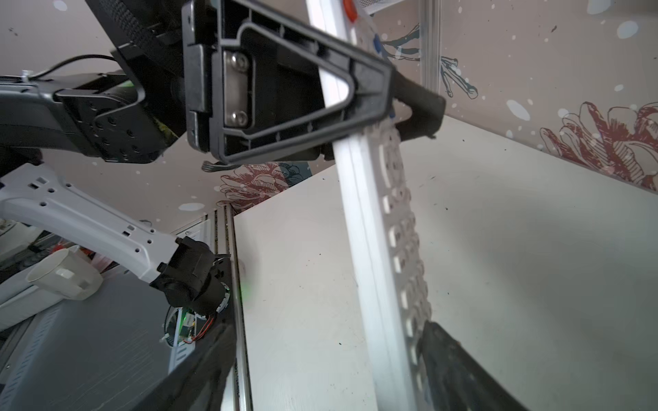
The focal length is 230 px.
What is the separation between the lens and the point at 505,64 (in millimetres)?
541

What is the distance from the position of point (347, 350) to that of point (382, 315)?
311 millimetres

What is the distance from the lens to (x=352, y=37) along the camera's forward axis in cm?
8.9

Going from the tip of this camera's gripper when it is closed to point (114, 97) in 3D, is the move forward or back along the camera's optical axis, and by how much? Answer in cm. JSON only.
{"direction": "forward", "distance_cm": 8.2}

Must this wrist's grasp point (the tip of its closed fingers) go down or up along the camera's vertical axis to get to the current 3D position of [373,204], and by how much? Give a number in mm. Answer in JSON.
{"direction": "up", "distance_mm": 50}

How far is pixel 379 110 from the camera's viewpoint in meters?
0.08

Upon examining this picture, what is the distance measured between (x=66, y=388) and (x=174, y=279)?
335mm

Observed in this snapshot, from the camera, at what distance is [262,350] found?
0.38 meters

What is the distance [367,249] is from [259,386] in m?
0.37

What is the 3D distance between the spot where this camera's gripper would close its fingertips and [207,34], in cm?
13.2

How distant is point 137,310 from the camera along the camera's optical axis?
509mm

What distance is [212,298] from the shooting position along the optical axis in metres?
0.43

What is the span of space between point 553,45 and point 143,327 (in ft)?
3.20

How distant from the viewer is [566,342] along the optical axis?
28.2 centimetres

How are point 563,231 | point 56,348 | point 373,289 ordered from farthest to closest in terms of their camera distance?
1. point 56,348
2. point 563,231
3. point 373,289

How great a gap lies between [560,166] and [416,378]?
1.937 ft

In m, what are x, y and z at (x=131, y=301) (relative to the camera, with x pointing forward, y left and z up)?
(0.531, 0.454, -0.215)

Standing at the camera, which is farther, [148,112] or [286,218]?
[286,218]

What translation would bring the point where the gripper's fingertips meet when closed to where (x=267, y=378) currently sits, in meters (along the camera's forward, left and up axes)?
(0.255, 0.090, -0.199)

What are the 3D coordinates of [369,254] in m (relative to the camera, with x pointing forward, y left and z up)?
(0.085, -0.015, -0.018)

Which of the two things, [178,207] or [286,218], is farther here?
[178,207]

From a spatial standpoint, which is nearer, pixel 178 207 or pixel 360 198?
pixel 360 198

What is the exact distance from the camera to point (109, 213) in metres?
0.31

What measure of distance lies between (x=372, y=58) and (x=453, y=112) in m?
0.79

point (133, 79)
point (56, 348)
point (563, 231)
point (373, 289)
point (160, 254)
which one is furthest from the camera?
point (56, 348)

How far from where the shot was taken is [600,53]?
0.40m

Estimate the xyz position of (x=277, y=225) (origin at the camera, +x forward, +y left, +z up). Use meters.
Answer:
(0.582, 0.127, -0.056)
